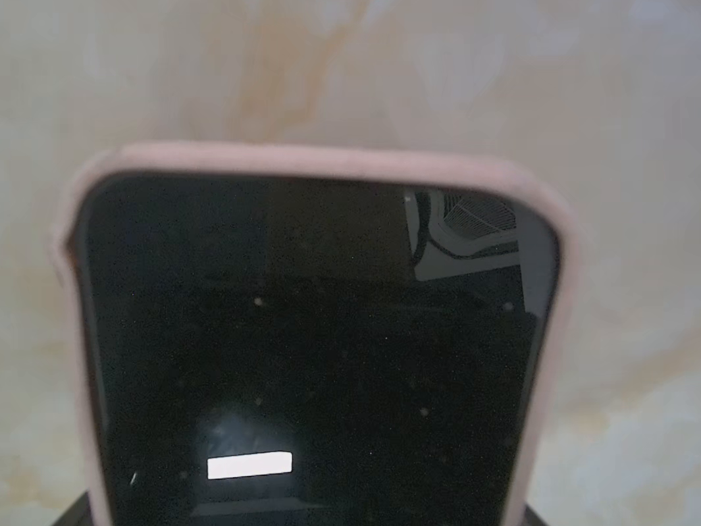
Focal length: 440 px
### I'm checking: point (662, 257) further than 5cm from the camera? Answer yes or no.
Yes

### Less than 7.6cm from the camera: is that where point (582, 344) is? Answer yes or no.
No

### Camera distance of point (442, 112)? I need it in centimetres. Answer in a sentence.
From the lens, point (442, 112) is about 8.5cm away.

